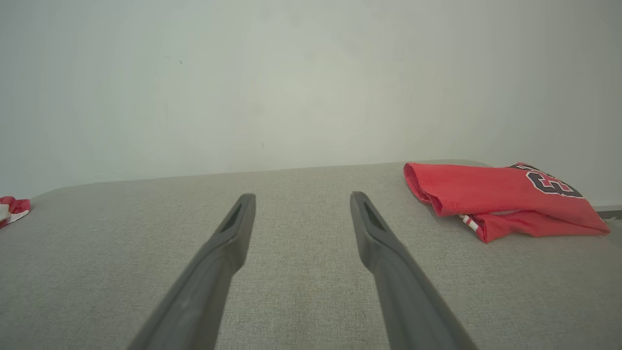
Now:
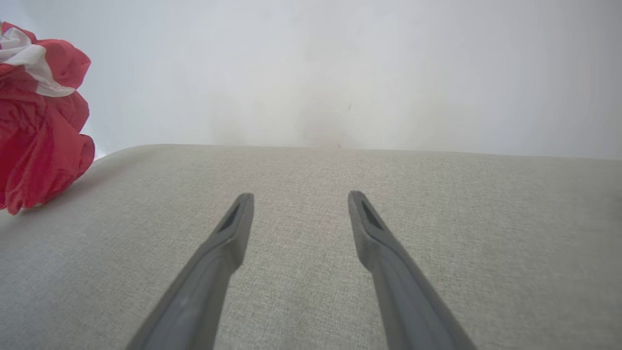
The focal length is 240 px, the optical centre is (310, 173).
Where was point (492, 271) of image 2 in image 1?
[340, 200]
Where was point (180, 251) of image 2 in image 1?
[148, 229]
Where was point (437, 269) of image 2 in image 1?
[313, 204]
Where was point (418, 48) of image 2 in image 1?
[301, 90]
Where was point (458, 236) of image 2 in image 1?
[325, 190]
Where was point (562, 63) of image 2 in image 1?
[384, 97]
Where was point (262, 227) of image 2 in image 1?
[207, 206]
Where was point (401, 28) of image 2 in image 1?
[288, 78]
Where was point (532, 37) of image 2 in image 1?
[364, 82]
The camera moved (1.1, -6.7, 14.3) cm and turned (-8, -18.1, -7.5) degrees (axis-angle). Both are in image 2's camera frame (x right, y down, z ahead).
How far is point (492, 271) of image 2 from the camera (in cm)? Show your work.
In image 1: (340, 200)
Lens distortion: small
Corrected for the turn = (340, 200) rotated by (8, 18.1, 7.5) degrees = (420, 176)
Disparity in y = 176 − 271 = -95 px
Pixels from centre = 176 − 173 = 3 px
Depth = (focal length × move down − pixels from centre × move ahead) / disparity = (240 × (-6.7) − 3 × 14.3) / (-95) = (-1608 − 42.9) / (-95) = -1650.9 / (-95) = 17.4 cm
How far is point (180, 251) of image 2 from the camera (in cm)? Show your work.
In image 1: (148, 229)
Lens distortion: small
Corrected for the turn = (148, 229) rotated by (8, 18.1, 7.5) degrees = (240, 175)
Disparity in y = 175 − 251 = -76 px
Pixels from centre = 175 − 173 = 2 px
Depth = (focal length × move down − pixels from centre × move ahead) / disparity = (240 × (-6.7) − 2 × 14.3) / (-76) = (-1608 − 28.6) / (-76) = -1636.6 / (-76) = 21.5 cm
